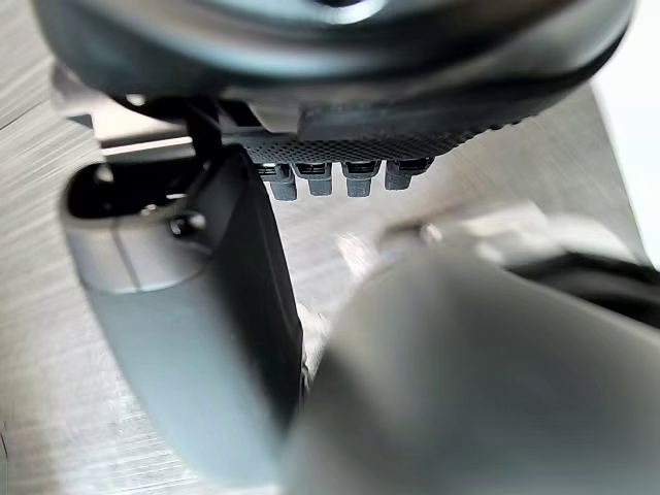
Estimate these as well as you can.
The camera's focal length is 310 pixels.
1. Point (77, 109) or point (399, 266): which one is nearer the camera?
[a] point (77, 109)
[b] point (399, 266)
[a] point (77, 109)
2. Is it the case that point (97, 182) lies farther from the camera than point (556, 303)?
[a] No
[b] Yes
[a] No
3. Tell me if point (434, 207) is nearer to the camera than 1400 mm.
[a] Yes
[b] No
[a] Yes
4. distance camera point (231, 440)
[a] 68 mm
[b] 119 mm
[c] 209 mm
[d] 39 mm
[a] 68 mm
